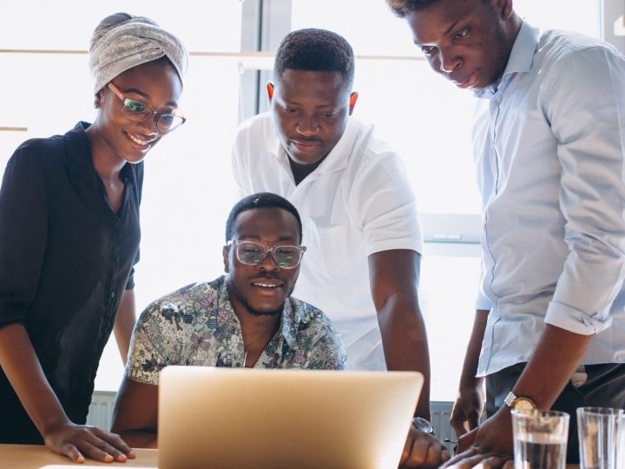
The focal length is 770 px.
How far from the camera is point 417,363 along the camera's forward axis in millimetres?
1731

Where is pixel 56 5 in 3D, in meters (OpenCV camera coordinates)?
(-1.05, -0.94, 3.15)

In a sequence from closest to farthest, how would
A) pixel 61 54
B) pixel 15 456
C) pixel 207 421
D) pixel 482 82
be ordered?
1. pixel 207 421
2. pixel 15 456
3. pixel 482 82
4. pixel 61 54

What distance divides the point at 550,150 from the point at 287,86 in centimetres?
67

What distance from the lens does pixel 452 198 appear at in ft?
10.2

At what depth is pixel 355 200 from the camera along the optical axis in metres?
2.00

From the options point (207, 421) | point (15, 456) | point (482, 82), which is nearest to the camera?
point (207, 421)

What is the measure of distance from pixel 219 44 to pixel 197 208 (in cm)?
70

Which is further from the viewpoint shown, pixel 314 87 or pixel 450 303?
pixel 450 303

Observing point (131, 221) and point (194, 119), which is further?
point (194, 119)

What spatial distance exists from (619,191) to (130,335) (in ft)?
4.48

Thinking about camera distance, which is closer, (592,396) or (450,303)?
(592,396)

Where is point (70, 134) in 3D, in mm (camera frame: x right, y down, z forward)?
(-570, -236, 1800)

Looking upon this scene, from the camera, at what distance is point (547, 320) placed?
135 centimetres

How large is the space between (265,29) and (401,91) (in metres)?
0.61

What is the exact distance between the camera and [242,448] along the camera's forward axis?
982 mm

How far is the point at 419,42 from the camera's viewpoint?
1603mm

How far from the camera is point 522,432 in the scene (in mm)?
953

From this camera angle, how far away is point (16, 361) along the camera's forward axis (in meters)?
1.51

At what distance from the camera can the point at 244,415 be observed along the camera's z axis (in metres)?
0.96

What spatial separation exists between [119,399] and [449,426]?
161 centimetres

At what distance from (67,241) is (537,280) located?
101 centimetres

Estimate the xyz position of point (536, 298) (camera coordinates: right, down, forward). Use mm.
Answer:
(451, 129, 1555)
